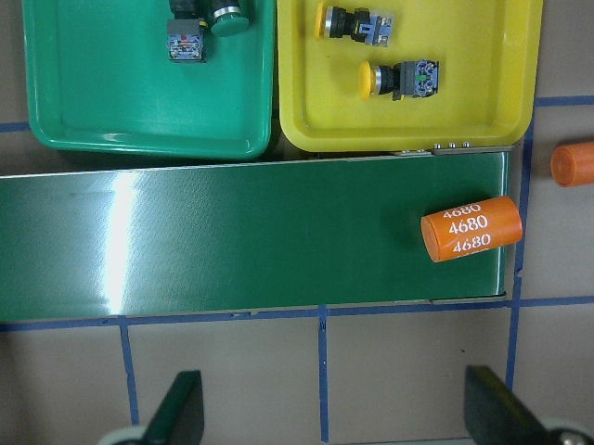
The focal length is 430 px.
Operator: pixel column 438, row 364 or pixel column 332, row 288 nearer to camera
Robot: Pixel column 332, row 288, I think.
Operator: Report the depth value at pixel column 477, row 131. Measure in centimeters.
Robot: 47.2 cm, roughly.
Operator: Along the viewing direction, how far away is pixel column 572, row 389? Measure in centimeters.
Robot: 56.2 cm from the camera.
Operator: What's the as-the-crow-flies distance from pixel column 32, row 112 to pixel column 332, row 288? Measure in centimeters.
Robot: The distance is about 36.4 cm.
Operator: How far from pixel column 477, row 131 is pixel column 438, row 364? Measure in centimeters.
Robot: Estimated: 29.3 cm.
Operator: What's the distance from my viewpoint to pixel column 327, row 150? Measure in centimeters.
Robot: It's 45.9 cm away.
